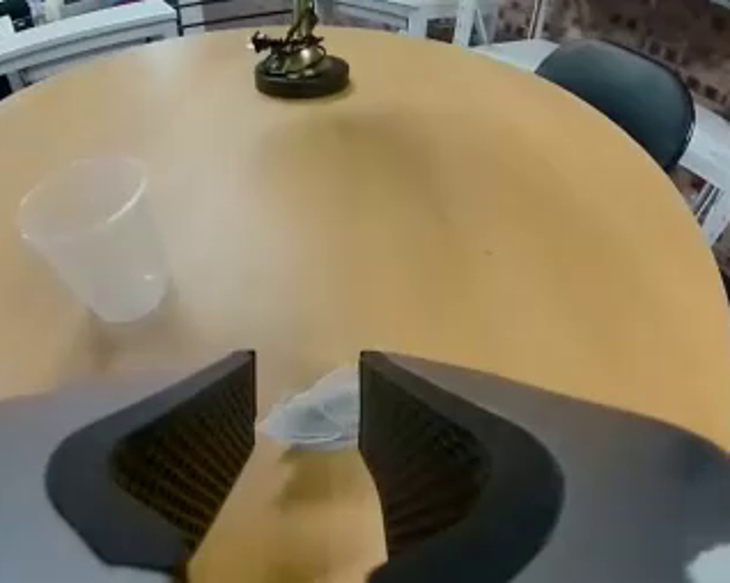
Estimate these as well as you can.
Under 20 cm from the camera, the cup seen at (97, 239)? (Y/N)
Y
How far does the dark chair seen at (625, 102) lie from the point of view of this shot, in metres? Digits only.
0.622
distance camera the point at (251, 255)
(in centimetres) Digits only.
21.4
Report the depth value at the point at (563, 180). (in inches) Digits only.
11.5
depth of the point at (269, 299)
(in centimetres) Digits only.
19.6
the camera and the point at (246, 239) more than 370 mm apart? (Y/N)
N
